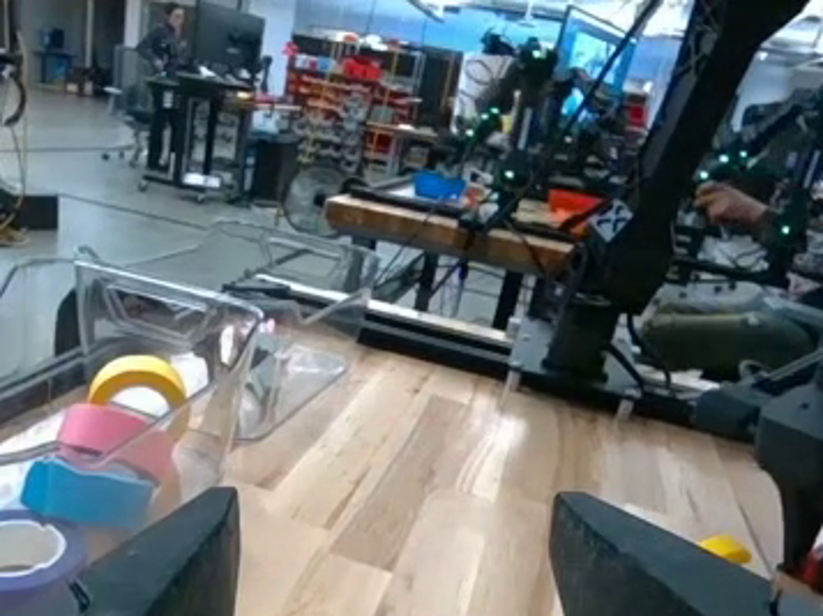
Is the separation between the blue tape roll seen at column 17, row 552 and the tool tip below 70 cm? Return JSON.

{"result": true}

